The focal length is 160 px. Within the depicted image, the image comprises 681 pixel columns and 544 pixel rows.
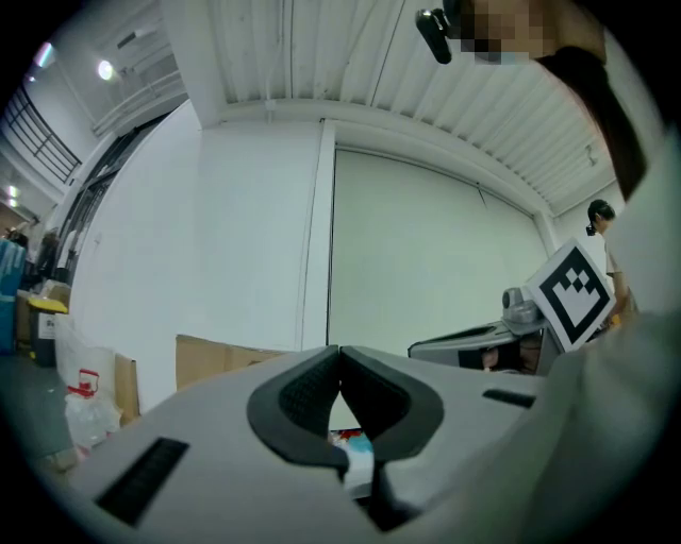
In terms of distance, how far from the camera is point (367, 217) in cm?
109.1

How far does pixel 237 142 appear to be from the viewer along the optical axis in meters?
0.94

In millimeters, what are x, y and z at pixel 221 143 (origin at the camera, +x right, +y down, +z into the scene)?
(-953, -1021, 923)

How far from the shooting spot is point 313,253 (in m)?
0.74

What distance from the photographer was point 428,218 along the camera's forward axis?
46.23 inches

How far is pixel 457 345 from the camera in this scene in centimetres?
11.4

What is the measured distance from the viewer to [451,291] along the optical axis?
1020mm

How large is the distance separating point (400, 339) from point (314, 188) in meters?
1.02

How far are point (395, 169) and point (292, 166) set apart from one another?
0.93m

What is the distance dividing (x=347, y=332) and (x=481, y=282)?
3.925ft

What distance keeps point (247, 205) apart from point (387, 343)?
1.12 meters

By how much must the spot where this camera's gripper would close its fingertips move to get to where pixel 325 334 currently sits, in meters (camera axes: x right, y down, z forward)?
(-0.068, 0.214, 0.526)

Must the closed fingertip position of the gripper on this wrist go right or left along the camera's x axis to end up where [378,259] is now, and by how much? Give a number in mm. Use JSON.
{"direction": "right", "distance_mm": 238}

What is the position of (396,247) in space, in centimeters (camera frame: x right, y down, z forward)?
(38.6, -15.5, 105.3)

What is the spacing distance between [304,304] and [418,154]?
1.69 metres

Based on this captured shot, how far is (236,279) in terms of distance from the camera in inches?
26.58

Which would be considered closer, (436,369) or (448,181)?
(436,369)

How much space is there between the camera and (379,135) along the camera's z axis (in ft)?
3.82

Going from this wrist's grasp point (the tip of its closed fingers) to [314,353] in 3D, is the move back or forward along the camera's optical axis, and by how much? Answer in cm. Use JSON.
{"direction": "back", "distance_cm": 1.8}

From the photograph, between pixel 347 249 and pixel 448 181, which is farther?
pixel 448 181

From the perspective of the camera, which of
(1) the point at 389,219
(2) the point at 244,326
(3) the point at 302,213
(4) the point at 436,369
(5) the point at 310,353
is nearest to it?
(4) the point at 436,369

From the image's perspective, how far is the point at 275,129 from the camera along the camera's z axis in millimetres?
1035

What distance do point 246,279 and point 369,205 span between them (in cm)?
94.5

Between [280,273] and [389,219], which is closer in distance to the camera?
[280,273]

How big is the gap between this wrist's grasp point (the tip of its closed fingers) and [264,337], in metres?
0.66

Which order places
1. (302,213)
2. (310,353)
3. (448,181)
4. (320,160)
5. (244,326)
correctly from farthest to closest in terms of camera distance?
(448,181)
(320,160)
(302,213)
(244,326)
(310,353)

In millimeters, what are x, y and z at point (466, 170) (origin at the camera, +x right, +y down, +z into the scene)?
(1399, -1097, 1329)
